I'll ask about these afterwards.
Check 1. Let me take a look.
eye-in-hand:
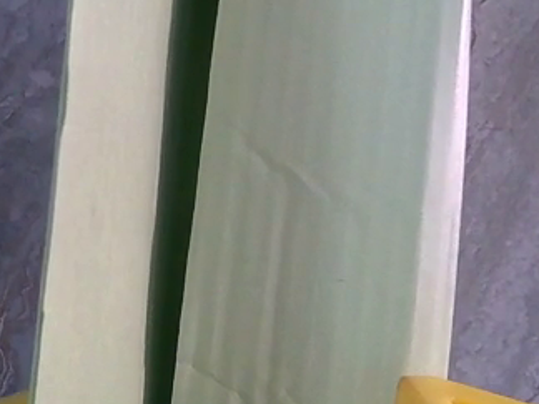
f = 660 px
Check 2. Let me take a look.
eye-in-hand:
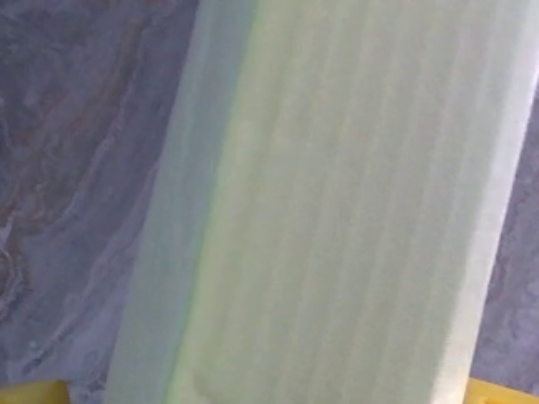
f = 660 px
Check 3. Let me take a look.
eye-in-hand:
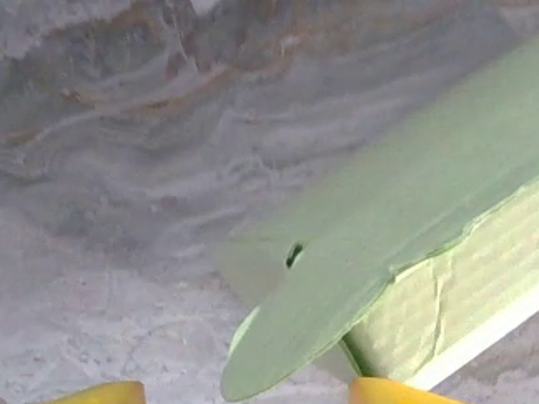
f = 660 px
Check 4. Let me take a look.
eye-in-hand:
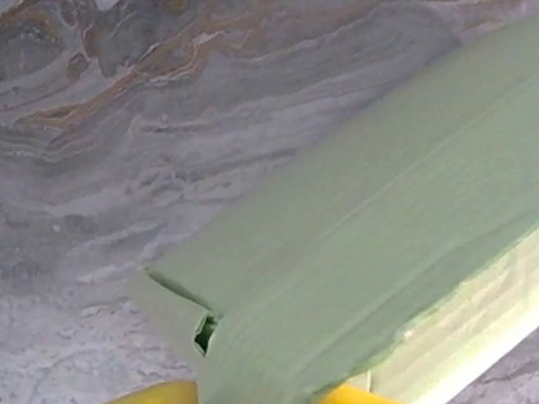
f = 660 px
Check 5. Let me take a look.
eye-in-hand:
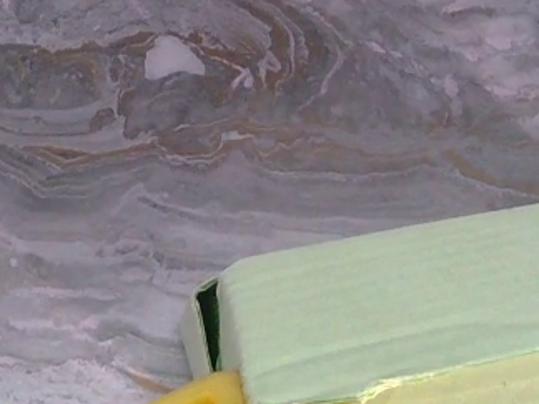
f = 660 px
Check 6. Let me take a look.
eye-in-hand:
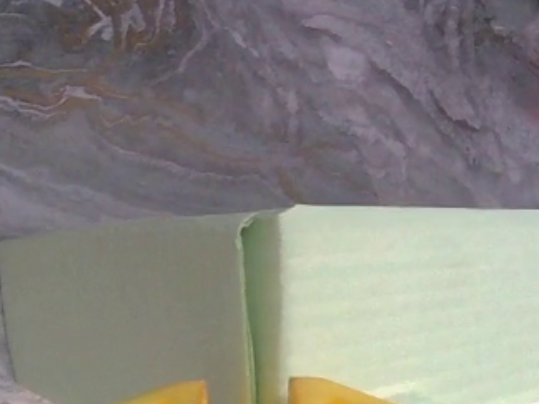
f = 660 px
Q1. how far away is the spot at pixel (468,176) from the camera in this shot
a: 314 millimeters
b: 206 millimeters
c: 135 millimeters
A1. a

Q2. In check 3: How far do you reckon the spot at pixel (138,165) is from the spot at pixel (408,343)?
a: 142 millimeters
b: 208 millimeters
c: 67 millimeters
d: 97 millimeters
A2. a

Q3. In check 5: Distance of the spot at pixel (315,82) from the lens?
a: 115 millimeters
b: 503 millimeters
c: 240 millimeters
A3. c

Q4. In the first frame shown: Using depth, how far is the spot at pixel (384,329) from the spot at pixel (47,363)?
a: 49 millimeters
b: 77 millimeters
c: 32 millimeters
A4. a

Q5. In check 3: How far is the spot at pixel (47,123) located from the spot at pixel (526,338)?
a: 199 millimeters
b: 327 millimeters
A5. a

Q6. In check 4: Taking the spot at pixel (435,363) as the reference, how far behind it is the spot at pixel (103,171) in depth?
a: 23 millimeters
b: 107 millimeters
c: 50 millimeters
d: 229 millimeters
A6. b

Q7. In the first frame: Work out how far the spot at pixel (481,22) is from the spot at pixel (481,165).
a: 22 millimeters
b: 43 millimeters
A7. b

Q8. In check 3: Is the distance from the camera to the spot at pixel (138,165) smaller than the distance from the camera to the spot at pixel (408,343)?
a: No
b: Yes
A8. a

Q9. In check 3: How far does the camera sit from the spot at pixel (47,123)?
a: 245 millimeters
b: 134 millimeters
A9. a

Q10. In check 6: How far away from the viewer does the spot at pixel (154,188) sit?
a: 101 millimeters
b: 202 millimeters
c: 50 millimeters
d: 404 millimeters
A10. b

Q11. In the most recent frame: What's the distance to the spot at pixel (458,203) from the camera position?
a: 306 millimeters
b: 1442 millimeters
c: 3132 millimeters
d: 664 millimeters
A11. a

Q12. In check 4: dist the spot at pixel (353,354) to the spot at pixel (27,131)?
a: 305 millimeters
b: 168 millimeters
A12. b

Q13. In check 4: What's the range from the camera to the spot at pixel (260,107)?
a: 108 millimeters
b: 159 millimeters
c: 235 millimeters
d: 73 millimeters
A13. c

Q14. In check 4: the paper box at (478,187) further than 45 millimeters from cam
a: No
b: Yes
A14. b

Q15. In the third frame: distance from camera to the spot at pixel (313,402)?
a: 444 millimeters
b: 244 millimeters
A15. b

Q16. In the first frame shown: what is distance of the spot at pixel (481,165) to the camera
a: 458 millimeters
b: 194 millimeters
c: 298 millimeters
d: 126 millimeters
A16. b

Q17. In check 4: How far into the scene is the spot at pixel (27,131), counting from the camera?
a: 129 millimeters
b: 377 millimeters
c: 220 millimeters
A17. c

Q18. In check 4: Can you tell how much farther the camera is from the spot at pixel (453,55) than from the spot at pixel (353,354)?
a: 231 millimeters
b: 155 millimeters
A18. b

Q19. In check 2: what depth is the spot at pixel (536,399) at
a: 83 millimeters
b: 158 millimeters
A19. a

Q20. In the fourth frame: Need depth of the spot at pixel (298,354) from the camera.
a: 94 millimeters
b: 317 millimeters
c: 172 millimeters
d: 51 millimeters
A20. a

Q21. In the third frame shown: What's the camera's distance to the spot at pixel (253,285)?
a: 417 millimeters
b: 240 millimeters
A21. b

